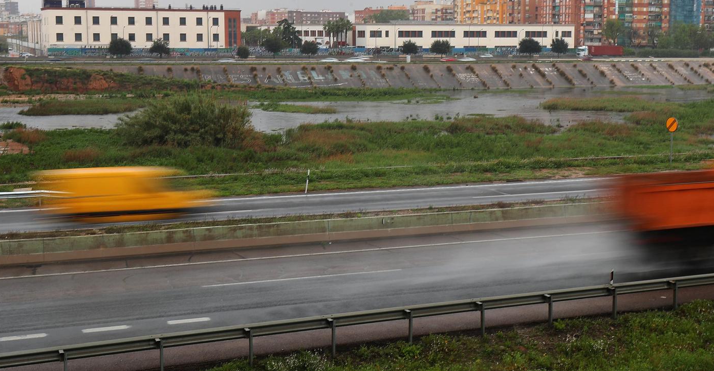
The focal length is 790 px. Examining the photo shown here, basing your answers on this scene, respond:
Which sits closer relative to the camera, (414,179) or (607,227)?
(607,227)

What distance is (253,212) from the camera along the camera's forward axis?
2688 centimetres

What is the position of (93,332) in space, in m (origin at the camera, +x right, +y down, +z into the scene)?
(-4.96, 2.79, 15.35)

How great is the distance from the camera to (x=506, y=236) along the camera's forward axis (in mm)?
23486

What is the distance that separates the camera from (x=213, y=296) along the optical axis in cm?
1763

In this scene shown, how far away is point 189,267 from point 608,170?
21789 millimetres

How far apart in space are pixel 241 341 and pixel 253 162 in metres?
24.2

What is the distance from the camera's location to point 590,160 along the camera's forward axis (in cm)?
3821

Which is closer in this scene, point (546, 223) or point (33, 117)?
point (546, 223)

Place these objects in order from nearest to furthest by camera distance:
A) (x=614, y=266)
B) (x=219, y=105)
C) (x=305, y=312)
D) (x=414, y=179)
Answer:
(x=305, y=312)
(x=614, y=266)
(x=414, y=179)
(x=219, y=105)

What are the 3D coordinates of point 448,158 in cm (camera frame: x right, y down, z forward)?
(474, -142, 4069)

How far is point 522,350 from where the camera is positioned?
1417cm

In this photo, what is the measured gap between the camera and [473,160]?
131 ft

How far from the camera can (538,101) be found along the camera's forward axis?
77.3 meters

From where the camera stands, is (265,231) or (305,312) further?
(265,231)

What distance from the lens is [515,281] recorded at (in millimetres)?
18384

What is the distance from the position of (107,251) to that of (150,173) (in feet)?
13.6

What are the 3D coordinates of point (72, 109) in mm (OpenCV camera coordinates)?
(-23184, -6234, 65910)

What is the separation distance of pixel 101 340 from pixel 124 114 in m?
48.6

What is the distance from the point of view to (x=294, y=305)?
16859 millimetres

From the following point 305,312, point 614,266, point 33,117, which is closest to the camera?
point 305,312

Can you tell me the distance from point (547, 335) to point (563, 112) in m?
54.5

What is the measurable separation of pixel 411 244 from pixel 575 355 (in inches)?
364
